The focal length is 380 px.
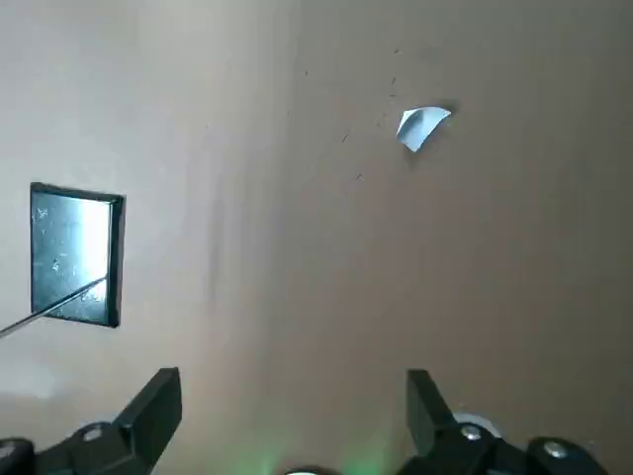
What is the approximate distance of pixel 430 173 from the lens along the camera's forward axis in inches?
21.32

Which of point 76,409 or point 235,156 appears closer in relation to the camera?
point 235,156

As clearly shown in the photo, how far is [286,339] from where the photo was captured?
1.973ft

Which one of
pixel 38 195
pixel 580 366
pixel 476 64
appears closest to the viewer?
pixel 476 64

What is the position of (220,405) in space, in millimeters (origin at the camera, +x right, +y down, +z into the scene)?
(-161, 274, 629)

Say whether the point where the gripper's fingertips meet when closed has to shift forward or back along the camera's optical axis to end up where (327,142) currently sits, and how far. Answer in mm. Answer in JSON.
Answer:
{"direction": "forward", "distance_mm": 379}

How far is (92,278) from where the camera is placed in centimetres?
57.0

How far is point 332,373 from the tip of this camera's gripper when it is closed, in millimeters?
485

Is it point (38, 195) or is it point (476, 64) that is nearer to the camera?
point (476, 64)

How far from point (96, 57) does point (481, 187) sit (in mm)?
562

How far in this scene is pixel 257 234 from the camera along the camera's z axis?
565 mm

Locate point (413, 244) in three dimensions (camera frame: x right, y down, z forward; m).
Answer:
(0.141, 0.008, 0.564)

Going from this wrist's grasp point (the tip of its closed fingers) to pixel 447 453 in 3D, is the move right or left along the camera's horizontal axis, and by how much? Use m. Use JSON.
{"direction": "right", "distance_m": 0.038}

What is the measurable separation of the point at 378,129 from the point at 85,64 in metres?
0.410

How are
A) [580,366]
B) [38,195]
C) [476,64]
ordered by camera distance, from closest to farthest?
[476,64] → [38,195] → [580,366]

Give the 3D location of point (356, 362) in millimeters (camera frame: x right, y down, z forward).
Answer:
(61, 196, 608)

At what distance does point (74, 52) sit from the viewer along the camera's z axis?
1.692 feet

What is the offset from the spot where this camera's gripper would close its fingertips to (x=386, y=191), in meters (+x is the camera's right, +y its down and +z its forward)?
(0.106, -0.123, 0.393)

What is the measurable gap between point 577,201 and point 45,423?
914 mm

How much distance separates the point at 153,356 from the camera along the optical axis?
2.006 feet

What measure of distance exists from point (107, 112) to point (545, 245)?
0.657m

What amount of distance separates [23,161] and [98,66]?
0.179 metres

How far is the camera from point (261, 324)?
596 mm

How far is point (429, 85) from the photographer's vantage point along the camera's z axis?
0.516 meters

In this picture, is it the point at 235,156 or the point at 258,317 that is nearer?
the point at 235,156

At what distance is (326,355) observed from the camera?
1.988 feet

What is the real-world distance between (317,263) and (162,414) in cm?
45.4
